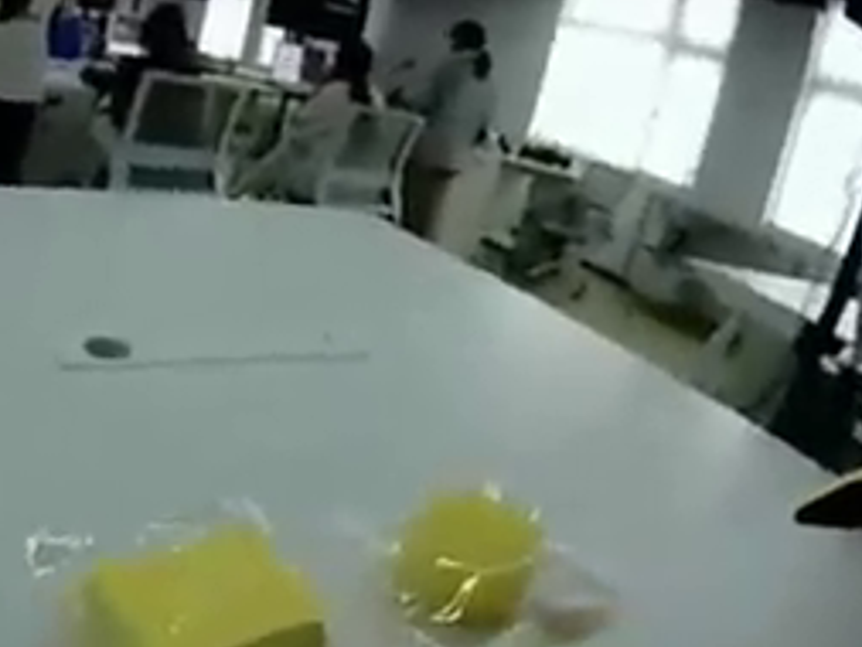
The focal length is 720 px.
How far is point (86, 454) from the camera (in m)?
0.439
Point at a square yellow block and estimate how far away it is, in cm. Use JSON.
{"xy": [202, 618], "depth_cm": 28.2}
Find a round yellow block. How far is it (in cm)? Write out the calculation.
Pixel: (468, 553)
Edges: (397, 538), (529, 582)
Apparent size = √((529 − 397)² + (582 − 538)²) = 139 px
Actual size ≈ 7.8 cm
Depth = focal length × actual size / apparent size = 720 × 7.8 / 139 = 40.4 cm
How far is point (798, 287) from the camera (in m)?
2.630
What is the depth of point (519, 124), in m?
5.804
